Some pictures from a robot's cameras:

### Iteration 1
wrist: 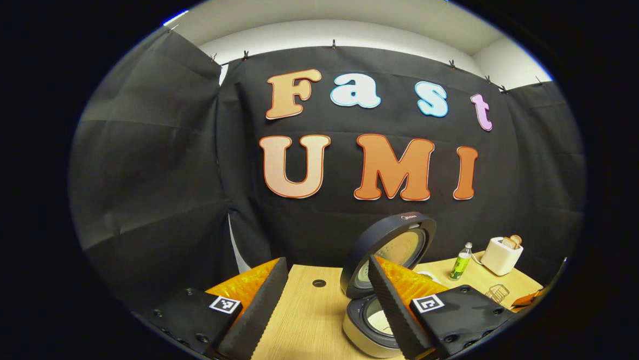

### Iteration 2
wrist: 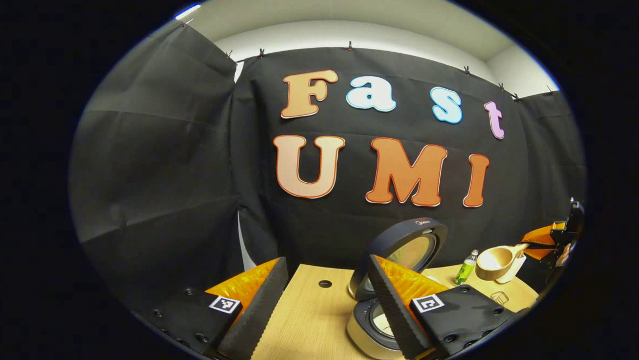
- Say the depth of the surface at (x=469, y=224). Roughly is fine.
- It's 63 centimeters away.
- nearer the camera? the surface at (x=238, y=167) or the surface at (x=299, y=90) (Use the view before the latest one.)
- The surface at (x=299, y=90) is nearer the lens.
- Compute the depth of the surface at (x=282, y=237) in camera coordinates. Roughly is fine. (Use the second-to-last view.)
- I'd estimate 86 centimeters.
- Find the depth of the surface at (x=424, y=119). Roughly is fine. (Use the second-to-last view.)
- Approximately 66 centimeters.
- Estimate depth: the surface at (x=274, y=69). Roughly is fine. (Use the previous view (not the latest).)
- 73 centimeters from the camera.
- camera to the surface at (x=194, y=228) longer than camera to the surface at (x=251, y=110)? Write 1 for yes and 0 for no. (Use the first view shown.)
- 0
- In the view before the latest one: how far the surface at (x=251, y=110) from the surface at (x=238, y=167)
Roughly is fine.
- Roughly 34 centimeters.
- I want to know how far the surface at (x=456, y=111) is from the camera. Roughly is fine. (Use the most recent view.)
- It's roughly 60 centimeters from the lens.
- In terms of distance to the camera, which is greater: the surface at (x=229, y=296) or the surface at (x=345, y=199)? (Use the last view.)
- Farther: the surface at (x=345, y=199)
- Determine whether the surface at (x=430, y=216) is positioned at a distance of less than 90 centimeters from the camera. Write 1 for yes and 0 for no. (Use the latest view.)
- 1
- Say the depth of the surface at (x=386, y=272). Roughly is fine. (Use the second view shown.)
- About 11 centimeters from the camera.
